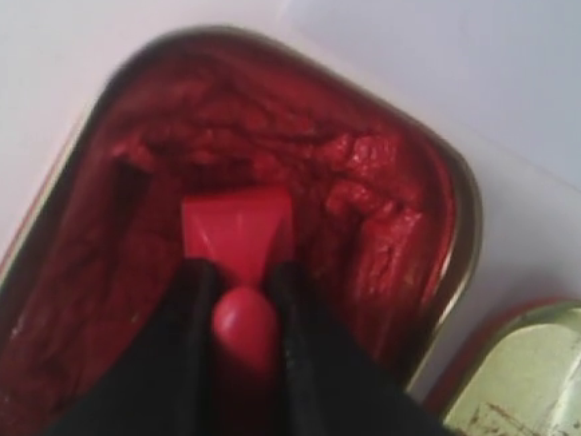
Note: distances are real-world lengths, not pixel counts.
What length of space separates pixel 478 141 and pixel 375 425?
82 millimetres

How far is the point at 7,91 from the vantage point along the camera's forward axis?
0.112 m

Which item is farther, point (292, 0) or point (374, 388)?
point (292, 0)

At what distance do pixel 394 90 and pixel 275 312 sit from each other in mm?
54

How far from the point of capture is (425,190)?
0.120m

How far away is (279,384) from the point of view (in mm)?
86

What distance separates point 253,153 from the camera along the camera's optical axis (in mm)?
117

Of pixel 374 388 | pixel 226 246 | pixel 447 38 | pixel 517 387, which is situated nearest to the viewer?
pixel 374 388

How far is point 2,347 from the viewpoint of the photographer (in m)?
0.119

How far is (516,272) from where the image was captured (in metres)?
0.151

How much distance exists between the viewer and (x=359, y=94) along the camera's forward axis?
118mm

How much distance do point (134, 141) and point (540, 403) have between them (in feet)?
0.366

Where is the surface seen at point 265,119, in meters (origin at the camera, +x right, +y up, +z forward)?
(-0.004, 0.017, 0.116)

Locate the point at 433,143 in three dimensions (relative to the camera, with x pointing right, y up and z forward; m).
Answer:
(0.025, 0.013, 0.120)

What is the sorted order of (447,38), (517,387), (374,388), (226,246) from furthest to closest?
(517,387)
(447,38)
(226,246)
(374,388)

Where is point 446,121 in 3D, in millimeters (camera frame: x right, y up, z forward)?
(32, 20, 137)

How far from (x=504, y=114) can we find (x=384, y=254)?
0.143 feet

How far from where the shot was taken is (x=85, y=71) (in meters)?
0.115

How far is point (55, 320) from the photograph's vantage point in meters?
0.119

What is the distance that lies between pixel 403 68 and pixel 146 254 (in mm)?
62

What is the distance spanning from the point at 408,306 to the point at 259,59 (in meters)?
0.052

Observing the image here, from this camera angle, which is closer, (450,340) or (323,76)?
(323,76)
